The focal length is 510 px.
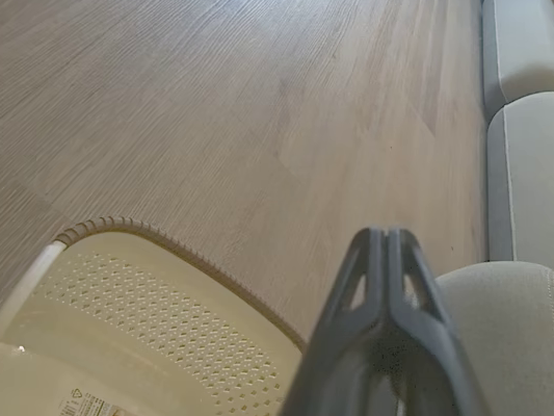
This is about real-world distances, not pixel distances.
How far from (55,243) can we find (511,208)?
48.96 inches

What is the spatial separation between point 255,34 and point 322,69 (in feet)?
0.621

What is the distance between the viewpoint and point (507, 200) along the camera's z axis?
139.6 centimetres

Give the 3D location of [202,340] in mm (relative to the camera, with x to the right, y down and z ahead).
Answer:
(-71, 132, 548)

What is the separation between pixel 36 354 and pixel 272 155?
1.476 ft

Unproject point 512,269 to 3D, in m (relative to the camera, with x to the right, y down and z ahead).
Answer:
(0.338, 0.093, 0.699)

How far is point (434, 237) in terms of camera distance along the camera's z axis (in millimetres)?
1180

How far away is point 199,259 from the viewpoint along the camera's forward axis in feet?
1.535

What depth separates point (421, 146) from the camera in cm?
131.1

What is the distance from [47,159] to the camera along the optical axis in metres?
0.584

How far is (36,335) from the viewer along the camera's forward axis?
19.94 inches

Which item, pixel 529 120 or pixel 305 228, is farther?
pixel 529 120

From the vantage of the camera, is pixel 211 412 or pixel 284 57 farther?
pixel 284 57

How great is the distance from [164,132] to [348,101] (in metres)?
0.513

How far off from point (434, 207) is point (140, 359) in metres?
0.869

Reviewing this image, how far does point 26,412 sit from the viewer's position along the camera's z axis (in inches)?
19.06

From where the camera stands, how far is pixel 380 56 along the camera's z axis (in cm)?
130.7

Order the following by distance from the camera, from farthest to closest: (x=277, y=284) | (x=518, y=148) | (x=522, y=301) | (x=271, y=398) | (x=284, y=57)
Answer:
(x=518, y=148)
(x=284, y=57)
(x=277, y=284)
(x=522, y=301)
(x=271, y=398)

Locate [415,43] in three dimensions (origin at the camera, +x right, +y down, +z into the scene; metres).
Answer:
(0.425, -0.520, 1.547)

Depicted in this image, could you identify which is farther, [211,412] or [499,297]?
[499,297]

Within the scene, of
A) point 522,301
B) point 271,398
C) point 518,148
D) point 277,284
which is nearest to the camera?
point 271,398

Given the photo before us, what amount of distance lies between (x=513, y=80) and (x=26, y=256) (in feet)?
5.699

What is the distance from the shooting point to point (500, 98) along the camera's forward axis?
180.7 cm
